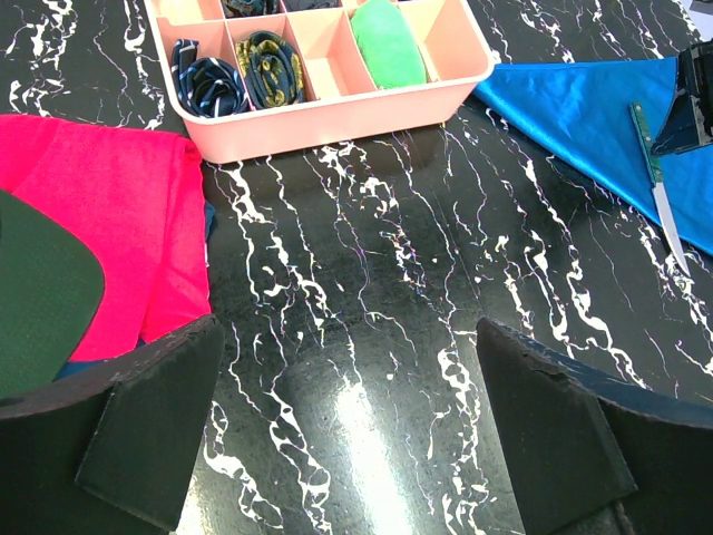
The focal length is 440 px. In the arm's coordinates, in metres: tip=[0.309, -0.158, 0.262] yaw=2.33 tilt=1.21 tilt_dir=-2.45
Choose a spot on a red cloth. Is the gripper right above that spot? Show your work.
Red cloth: at (123, 188)
Going straight down, the gripper lands at: (299, 384)
Offset right in the picture ≈ -0.160 m
Offset up in the picture ≈ 0.154 m
Picture right, in the arm's axes = (cos(yaw), sin(yaw)) = (cos(2.33), sin(2.33)) = (-0.688, 0.725)
Picture up, in the arm's axes = (-sin(yaw), cos(yaw)) = (-0.725, -0.688)
Move = offset right * picture right + offset up * picture up = -0.160 * (-0.688, 0.725) + 0.154 * (-0.725, -0.688) = (-0.002, -0.222) m
Target = tip + move = (0.309, -0.158) + (-0.002, -0.222) = (0.307, -0.380) m
Distance to move = sqrt((-0.002)^2 + (-0.222)^2) = 0.222 m
Lined up (within 0.02 m)? 0.222 >= 0.02, so no
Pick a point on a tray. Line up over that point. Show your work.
Tray: at (348, 108)
Going straight down, the gripper lands at: (299, 384)
Offset right in the picture ≈ 0.025 m
Offset up in the picture ≈ 0.240 m
Picture right, in the arm's axes = (cos(yaw), sin(yaw)) = (cos(2.33), sin(2.33)) = (-0.688, 0.725)
Picture up, in the arm's axes = (-sin(yaw), cos(yaw)) = (-0.725, -0.688)
Move = offset right * picture right + offset up * picture up = 0.025 * (-0.688, 0.725) + 0.240 * (-0.725, -0.688) = (-0.191, -0.147) m
Target = tip + move = (0.309, -0.158) + (-0.191, -0.147) = (0.118, -0.305) m
Distance to move = sqrt((-0.191)^2 + (-0.147)^2) = 0.241 m
Lined up to begin with (within 0.02 m)? 0.241 >= 0.02, so no
